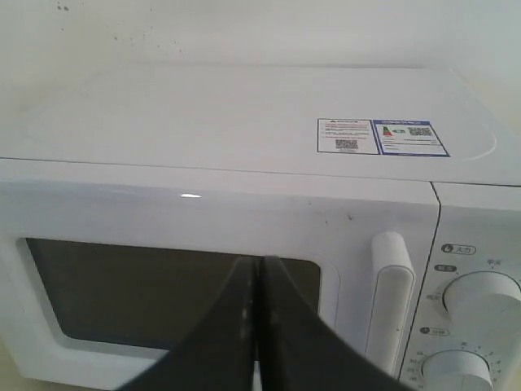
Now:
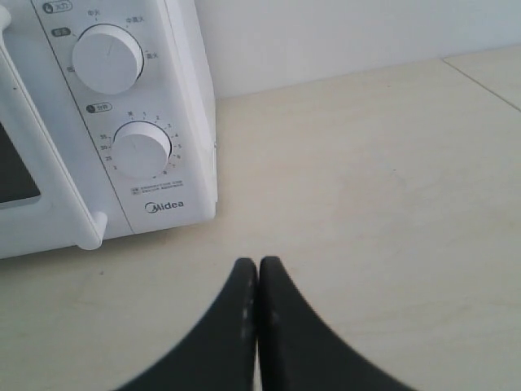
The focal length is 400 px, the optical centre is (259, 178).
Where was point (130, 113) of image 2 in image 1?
[464, 343]
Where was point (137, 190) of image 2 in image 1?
out of view
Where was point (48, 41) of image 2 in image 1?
[425, 272]
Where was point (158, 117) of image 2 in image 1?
[491, 353]
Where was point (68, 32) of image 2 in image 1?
[453, 270]
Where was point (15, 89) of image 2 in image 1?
[397, 330]
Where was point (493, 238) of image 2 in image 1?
out of view
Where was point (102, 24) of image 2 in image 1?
[495, 272]
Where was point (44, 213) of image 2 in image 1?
out of view
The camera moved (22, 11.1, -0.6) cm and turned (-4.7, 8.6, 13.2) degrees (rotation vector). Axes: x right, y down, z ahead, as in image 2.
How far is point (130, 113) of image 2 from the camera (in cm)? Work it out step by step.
Same point in image 1: (464, 343)
Lens distortion: small
Corrected for the turn = (464, 343) rotated by (4.7, -8.6, -13.2) degrees = (415, 257)
Disparity in x = 415 - 130 = 285 px
Pixels from centre = 415 - 259 = 156 px
Depth = (focal length * move right - pixels from centre * move ahead) / disparity = (400 * 22 - 156 * (-0.6)) / 285 = (8800 - (-93.6)) / 285 = 8893.6 / 285 = 31.2 cm
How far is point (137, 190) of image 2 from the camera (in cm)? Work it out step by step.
Same point in image 1: out of view, so can't triangulate
Estimated depth ≈ 35.8 cm
